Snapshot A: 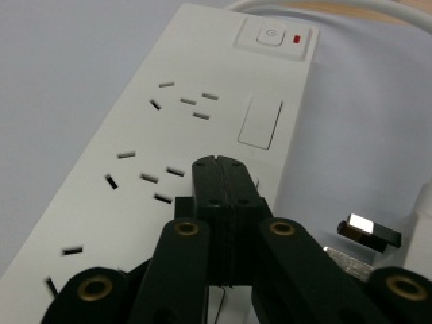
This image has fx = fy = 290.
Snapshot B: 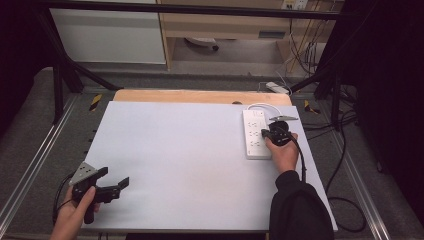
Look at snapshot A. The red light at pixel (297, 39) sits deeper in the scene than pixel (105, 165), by 1.5 in.
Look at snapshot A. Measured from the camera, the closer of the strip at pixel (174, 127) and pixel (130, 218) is pixel (130, 218).
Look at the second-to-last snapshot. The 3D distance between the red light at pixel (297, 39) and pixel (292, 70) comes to 0.9 in.
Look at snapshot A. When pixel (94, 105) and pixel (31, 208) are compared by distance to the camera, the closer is pixel (31, 208).
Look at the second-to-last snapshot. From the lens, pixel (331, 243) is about 5.3 in away.
